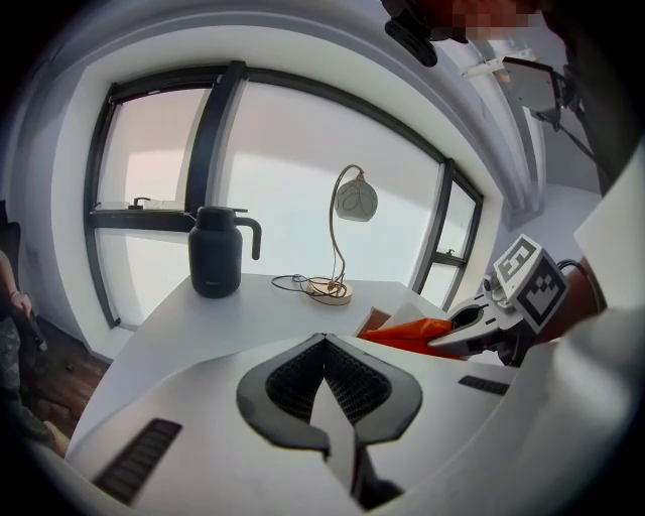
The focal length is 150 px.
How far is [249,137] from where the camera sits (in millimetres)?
629

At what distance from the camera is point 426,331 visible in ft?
0.583

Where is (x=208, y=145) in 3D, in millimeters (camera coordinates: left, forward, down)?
(520, 509, -526)

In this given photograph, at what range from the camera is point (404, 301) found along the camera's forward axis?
1.733ft

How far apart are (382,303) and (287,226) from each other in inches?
24.94

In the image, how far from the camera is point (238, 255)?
1.190ft

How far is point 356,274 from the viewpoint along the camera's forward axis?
1092mm

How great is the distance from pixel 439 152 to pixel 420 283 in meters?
1.172

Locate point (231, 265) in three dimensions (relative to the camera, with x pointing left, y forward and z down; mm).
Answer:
(220, 343, 16)

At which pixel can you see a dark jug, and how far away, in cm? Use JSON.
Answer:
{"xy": [216, 252], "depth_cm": 30.4}

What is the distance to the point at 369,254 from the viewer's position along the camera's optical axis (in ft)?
3.515

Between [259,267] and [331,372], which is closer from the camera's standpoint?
[331,372]

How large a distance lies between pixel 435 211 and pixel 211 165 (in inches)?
64.64

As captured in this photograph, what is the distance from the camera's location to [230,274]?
1.137ft

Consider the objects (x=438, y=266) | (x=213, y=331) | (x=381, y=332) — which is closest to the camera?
(x=381, y=332)

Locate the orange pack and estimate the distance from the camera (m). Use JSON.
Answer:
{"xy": [407, 333], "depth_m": 0.190}

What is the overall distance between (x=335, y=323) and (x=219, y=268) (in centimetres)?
30.7

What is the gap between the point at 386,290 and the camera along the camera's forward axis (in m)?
0.602

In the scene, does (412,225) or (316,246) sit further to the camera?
(412,225)
